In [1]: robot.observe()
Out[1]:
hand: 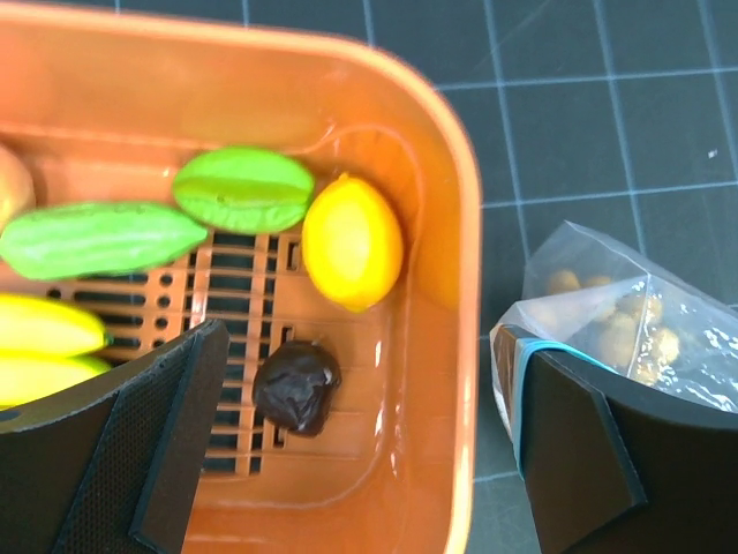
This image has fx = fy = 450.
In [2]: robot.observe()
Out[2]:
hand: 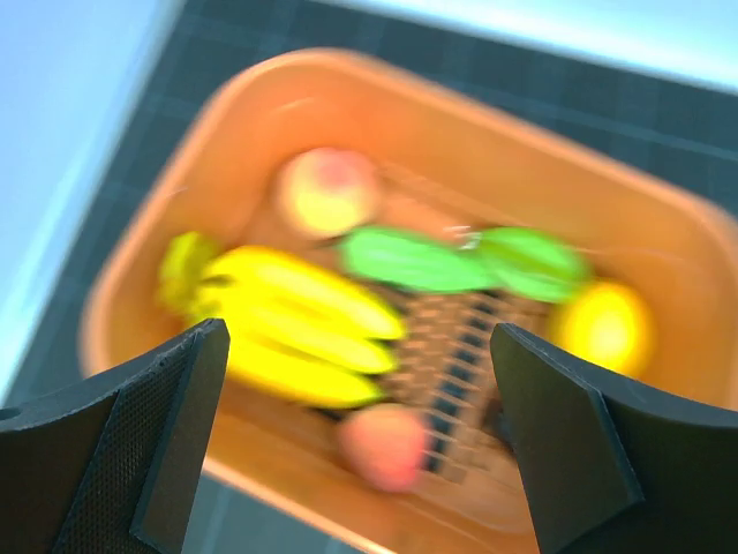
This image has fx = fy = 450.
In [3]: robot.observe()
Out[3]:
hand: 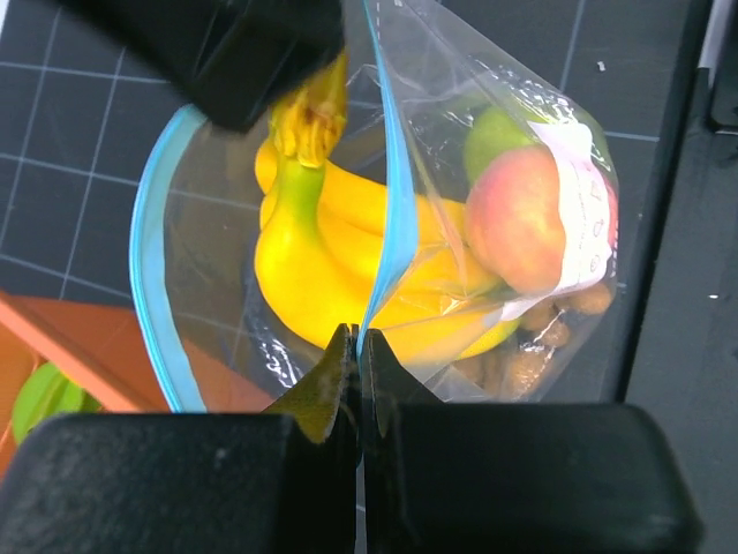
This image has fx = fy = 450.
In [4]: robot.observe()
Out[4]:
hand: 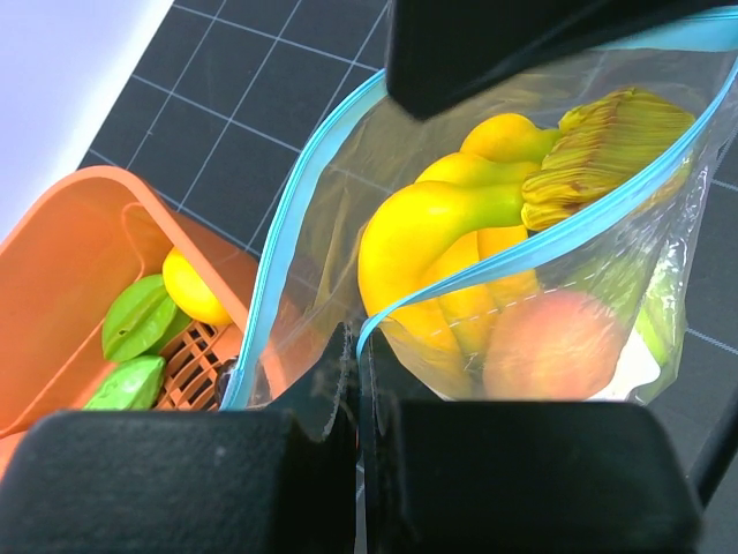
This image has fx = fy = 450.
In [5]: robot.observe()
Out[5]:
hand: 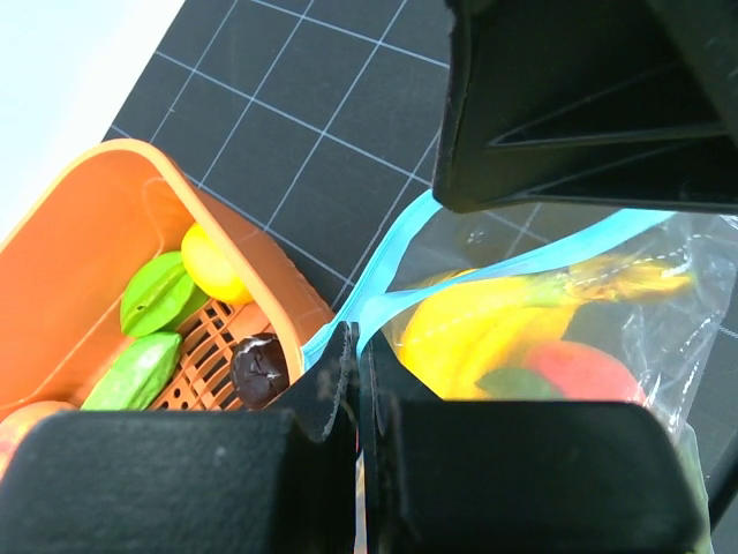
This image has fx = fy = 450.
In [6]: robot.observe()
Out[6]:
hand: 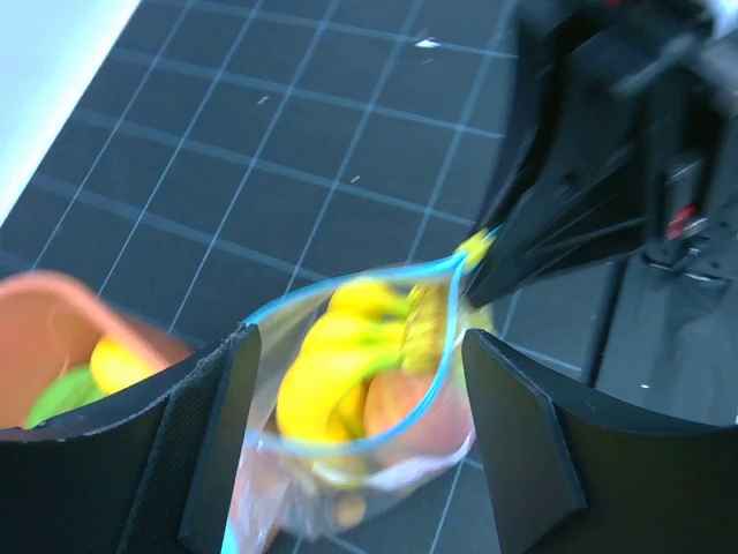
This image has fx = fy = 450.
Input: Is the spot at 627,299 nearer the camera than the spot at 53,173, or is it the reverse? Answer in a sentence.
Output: Of the spot at 627,299 and the spot at 53,173, the camera is closer to the spot at 627,299.
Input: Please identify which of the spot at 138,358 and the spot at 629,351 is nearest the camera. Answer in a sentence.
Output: Of the spot at 629,351 and the spot at 138,358, the one nearer the lens is the spot at 138,358.
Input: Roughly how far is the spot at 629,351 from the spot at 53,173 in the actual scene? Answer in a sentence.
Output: Between the spot at 629,351 and the spot at 53,173, the distance is 697 mm.
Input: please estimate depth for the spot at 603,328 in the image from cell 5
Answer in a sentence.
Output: Relative to the camera, the spot at 603,328 in the image from cell 5 sits at a depth of 302 mm.
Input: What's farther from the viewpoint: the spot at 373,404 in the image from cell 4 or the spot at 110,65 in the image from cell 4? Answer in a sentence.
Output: Looking at the spot at 373,404 in the image from cell 4 and the spot at 110,65 in the image from cell 4, the one further back is the spot at 110,65 in the image from cell 4.
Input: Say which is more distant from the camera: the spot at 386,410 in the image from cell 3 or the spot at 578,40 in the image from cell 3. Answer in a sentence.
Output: Of the spot at 386,410 in the image from cell 3 and the spot at 578,40 in the image from cell 3, the more remote from the camera is the spot at 578,40 in the image from cell 3.
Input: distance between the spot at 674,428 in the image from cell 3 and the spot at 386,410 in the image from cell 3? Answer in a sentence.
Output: The estimated distance from the spot at 386,410 in the image from cell 3 to the spot at 674,428 in the image from cell 3 is 300 mm.
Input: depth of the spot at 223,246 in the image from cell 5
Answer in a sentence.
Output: The spot at 223,246 in the image from cell 5 is at a depth of 243 mm.
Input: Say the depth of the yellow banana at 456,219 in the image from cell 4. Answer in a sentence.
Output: The distance from the camera to the yellow banana at 456,219 in the image from cell 4 comes out to 140 mm.
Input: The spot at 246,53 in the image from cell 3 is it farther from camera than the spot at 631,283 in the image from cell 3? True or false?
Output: False.
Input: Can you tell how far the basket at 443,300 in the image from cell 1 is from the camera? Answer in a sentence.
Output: The estimated depth of the basket at 443,300 in the image from cell 1 from the camera is 215 mm.
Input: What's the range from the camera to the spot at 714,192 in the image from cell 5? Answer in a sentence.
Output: From where the picture was taken, the spot at 714,192 in the image from cell 5 is about 83 mm away.
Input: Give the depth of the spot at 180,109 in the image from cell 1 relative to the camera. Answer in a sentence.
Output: The spot at 180,109 in the image from cell 1 lies at roughly 269 mm from the camera.
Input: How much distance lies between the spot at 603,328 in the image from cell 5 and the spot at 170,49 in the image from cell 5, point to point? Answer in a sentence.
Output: Measured in 3D, the distance from the spot at 603,328 in the image from cell 5 to the spot at 170,49 in the image from cell 5 is 579 mm.
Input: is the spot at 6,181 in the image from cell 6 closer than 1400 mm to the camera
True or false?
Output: True.
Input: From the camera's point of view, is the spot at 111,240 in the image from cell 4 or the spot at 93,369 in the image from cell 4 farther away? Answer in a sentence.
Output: Of the spot at 93,369 in the image from cell 4 and the spot at 111,240 in the image from cell 4, the more remote from the camera is the spot at 93,369 in the image from cell 4.
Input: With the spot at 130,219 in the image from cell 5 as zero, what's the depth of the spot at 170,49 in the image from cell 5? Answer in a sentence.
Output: The depth of the spot at 170,49 in the image from cell 5 exceeds that of the spot at 130,219 in the image from cell 5 by 196 mm.
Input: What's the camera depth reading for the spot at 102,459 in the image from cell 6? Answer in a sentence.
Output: From the lens, the spot at 102,459 in the image from cell 6 is about 60 mm away.
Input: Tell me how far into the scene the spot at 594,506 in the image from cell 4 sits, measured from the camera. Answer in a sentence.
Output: The z-distance from the camera to the spot at 594,506 in the image from cell 4 is 30 mm.
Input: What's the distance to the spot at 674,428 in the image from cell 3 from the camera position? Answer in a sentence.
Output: From the lens, the spot at 674,428 in the image from cell 3 is about 292 mm away.
